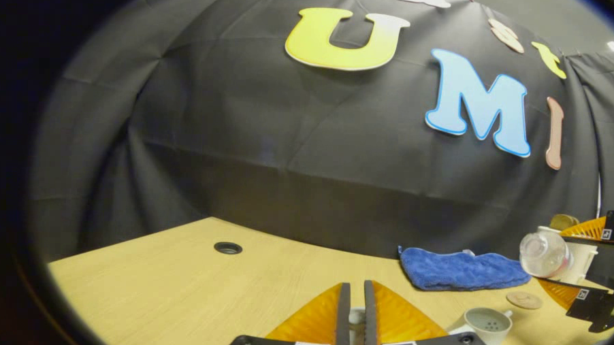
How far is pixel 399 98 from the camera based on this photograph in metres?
0.49

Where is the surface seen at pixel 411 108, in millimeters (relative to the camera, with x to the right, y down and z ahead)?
(258, -193, 490)

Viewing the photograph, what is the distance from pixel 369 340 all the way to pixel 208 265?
31.9 centimetres

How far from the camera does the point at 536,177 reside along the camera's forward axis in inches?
15.22

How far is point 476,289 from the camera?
10.83 inches

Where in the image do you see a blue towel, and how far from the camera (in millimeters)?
(457, 270), 343 millimeters

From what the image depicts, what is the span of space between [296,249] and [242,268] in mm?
169

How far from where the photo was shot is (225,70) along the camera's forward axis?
0.55 meters

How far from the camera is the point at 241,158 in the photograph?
0.53 m

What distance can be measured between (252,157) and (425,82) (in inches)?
20.18

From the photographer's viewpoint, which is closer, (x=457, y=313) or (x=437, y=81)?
(x=457, y=313)

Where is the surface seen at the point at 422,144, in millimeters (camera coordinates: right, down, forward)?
(282, -84, 482)

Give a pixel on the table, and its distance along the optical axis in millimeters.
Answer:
(191,292), 213 millimeters

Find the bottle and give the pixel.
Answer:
(544, 254)

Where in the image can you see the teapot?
(488, 326)

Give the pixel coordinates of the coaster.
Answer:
[523, 299]

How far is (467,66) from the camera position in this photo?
0.47 m

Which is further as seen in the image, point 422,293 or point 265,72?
point 265,72

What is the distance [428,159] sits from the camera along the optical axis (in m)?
0.48

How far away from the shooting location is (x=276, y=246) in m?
0.46

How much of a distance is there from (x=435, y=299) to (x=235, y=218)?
0.51 metres

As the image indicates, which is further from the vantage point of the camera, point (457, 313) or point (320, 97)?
point (320, 97)
